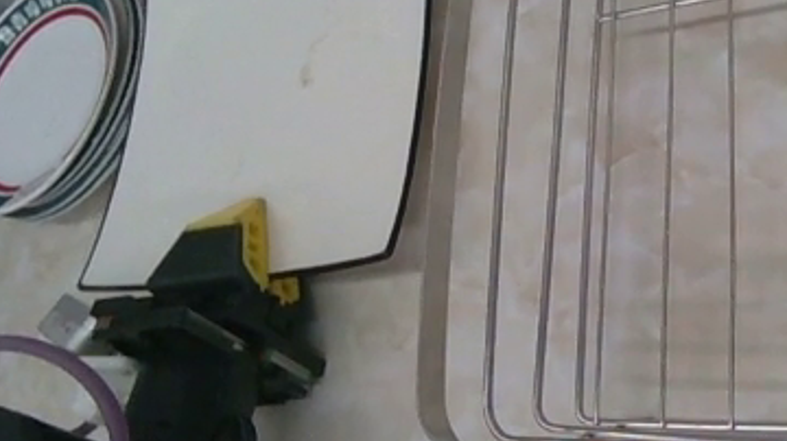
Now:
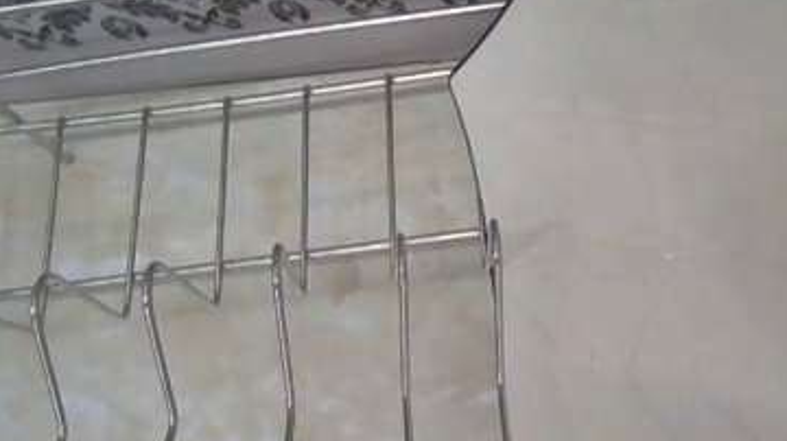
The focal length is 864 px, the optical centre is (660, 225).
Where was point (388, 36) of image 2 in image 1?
out of view
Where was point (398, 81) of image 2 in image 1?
out of view
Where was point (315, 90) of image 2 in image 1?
out of view
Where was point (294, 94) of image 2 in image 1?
out of view
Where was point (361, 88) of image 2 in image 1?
out of view
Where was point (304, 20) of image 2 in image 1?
out of view
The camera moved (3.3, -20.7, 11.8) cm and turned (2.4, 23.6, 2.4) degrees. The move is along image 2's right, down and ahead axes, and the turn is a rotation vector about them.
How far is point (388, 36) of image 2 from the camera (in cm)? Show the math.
Same point in image 1: out of view, so can't triangulate
Estimated depth ≈ 31.3 cm
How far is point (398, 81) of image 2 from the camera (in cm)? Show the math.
Same point in image 1: out of view, so can't triangulate
Estimated depth ≈ 33.0 cm
